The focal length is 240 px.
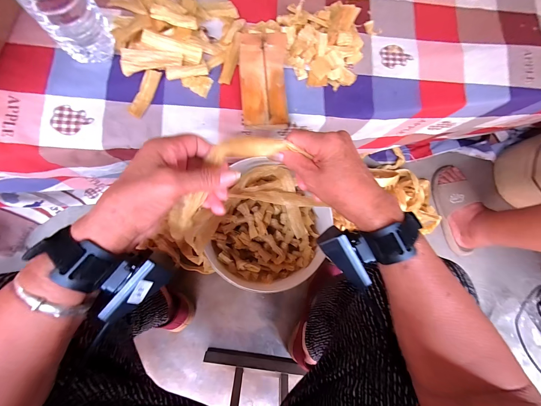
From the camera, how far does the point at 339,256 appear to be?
26.0 cm

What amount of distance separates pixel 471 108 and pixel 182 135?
1.520 feet

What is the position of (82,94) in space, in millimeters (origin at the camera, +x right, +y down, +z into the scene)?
(-262, -151, 338)

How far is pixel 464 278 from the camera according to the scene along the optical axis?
29.3cm

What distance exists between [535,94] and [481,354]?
450 mm

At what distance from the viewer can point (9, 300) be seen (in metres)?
0.175

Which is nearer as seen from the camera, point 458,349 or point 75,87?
point 458,349

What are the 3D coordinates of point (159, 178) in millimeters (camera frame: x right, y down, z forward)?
(-90, -20, 197)

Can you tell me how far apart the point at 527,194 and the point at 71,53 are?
1.067m

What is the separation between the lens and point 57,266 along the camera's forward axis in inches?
7.07

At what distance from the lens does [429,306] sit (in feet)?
0.729

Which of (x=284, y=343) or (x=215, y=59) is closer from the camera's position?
(x=215, y=59)

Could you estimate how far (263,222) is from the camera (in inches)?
18.59

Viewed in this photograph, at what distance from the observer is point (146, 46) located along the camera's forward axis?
329 mm

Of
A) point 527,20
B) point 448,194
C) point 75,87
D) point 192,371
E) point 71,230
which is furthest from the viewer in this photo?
point 448,194

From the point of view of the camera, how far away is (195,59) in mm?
344

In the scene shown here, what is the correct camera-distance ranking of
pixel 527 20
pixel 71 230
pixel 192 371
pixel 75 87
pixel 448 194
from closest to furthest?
pixel 71 230 → pixel 75 87 → pixel 527 20 → pixel 192 371 → pixel 448 194

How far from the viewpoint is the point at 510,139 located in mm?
767

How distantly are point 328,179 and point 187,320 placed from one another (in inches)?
21.62

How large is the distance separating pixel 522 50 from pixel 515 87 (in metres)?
0.061

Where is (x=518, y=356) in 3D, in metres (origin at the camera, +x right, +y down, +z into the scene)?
(0.607, 0.377, 0.596)

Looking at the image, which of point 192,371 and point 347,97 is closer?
point 347,97

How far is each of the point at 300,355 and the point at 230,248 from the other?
0.315 meters
